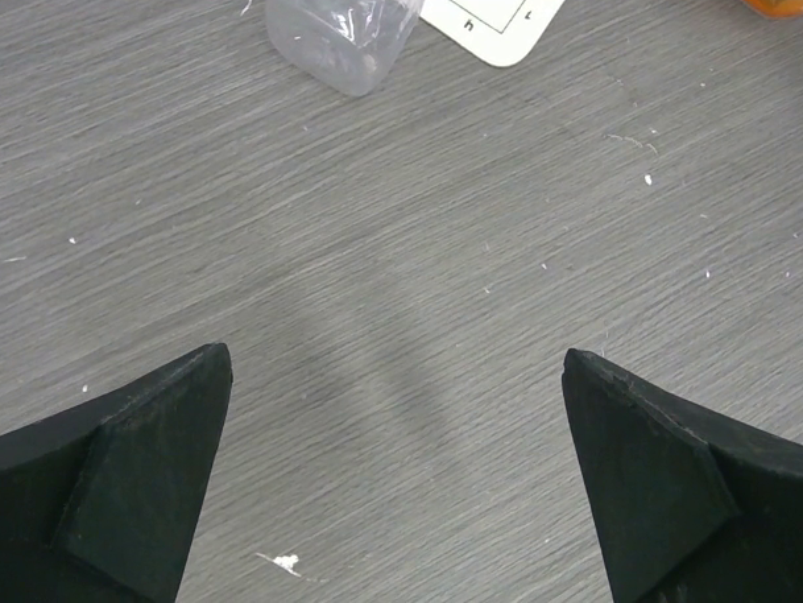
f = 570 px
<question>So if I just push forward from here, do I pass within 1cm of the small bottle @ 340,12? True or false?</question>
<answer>False.</answer>
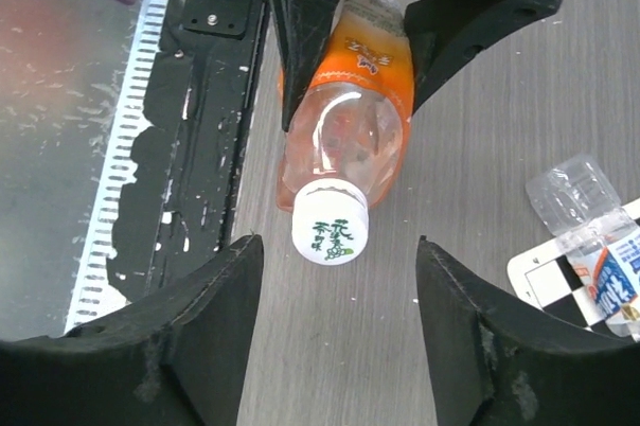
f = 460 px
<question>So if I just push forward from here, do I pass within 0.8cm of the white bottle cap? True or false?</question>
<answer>False.</answer>
